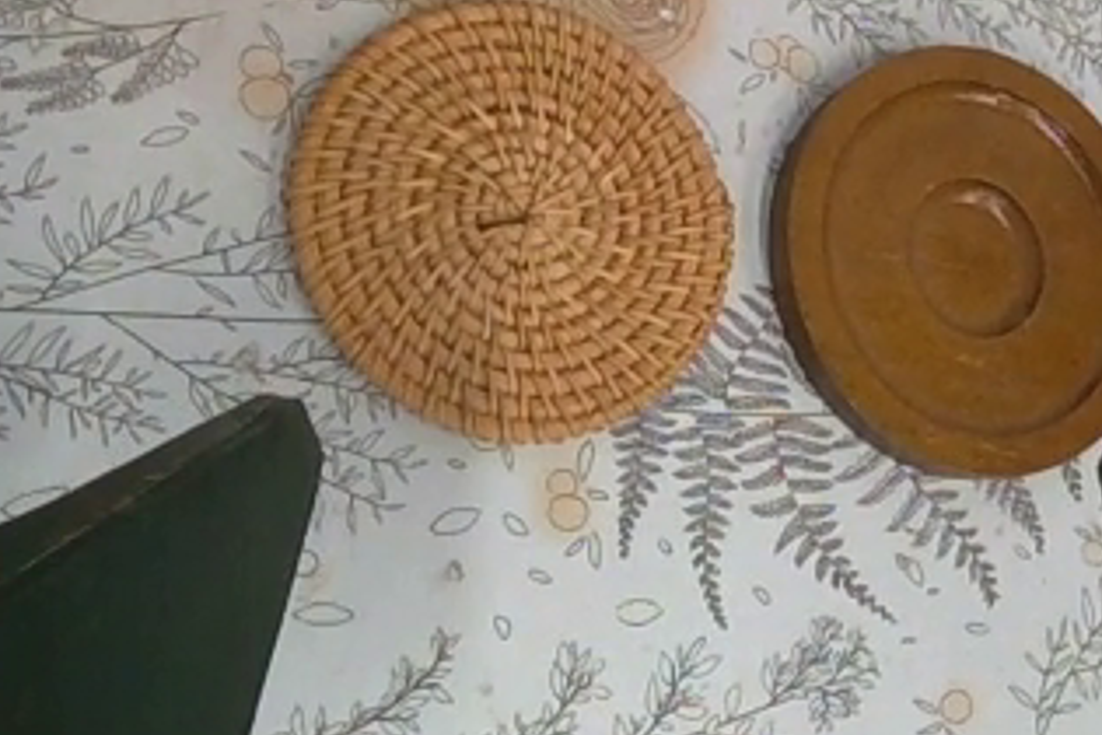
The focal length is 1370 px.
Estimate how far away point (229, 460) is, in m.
0.126
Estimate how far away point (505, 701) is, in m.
0.281
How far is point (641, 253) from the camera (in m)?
0.307
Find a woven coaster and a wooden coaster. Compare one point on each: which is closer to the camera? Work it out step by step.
Woven coaster: at (509, 208), depth ≈ 29.7 cm
Wooden coaster: at (960, 222), depth ≈ 34.4 cm
Comparison: 29.7 < 34.4
Answer: woven coaster
